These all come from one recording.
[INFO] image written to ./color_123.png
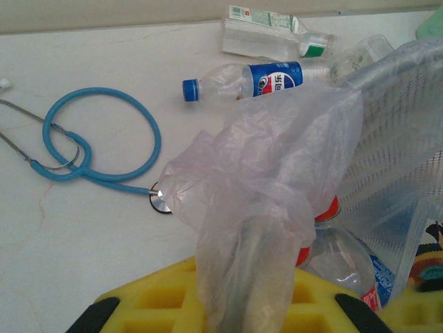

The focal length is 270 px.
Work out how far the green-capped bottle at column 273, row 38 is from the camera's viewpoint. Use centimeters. About 43.1 cm.
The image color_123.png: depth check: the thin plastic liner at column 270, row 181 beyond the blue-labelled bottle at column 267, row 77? No.
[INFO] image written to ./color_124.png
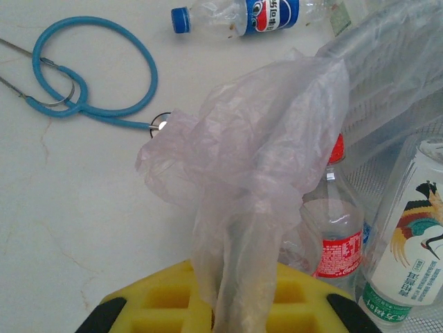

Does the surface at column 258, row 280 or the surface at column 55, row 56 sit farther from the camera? The surface at column 55, row 56.
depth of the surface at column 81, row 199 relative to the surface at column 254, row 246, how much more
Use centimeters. About 26.1 cm.
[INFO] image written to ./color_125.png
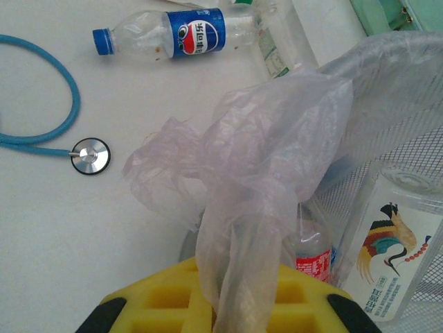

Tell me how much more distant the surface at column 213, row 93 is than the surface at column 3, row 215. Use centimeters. About 11.3 cm.
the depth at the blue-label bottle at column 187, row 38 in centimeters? About 36.0 cm.
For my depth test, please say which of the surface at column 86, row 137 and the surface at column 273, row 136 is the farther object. The surface at column 86, row 137.
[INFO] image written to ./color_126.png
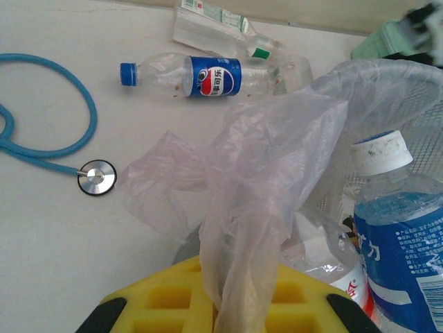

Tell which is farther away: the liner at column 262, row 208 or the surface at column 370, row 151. The surface at column 370, row 151.
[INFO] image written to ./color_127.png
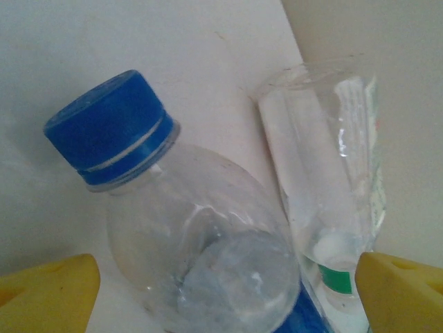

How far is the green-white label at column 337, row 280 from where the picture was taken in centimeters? About 21.0 cm.
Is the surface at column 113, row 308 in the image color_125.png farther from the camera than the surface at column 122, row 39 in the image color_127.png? No.
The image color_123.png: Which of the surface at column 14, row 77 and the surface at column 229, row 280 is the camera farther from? The surface at column 14, row 77.
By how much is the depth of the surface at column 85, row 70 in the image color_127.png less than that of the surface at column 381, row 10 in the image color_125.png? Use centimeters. 38.7 cm.
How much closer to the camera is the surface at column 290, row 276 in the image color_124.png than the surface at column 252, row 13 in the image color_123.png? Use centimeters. 34.8 cm.
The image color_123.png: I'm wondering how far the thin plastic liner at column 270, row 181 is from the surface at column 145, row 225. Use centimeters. About 28.5 cm.
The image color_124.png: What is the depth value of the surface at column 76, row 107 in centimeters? About 33.5 cm.
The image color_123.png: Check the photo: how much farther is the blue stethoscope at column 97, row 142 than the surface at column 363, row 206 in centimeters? About 14.5 cm.
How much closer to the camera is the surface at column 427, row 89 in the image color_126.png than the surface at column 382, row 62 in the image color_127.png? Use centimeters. 6.0 cm.
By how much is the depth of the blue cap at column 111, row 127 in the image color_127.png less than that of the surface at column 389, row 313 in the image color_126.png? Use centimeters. 10.2 cm.
